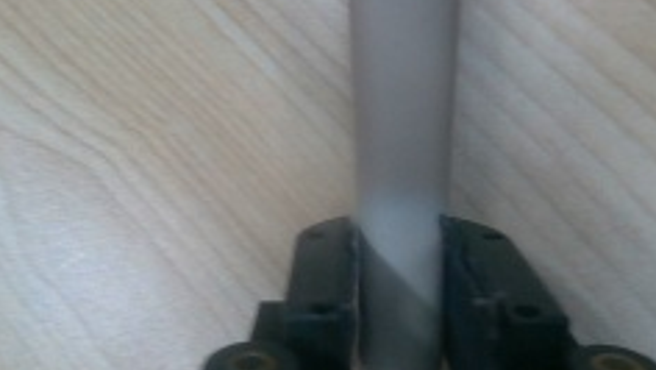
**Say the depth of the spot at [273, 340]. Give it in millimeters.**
78 mm

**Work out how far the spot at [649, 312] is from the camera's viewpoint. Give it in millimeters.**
116 mm

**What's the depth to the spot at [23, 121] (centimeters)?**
13.4 cm

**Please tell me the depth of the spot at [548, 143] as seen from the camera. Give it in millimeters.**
126 mm

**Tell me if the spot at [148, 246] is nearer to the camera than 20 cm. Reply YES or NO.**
YES

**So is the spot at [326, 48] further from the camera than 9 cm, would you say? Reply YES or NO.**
YES

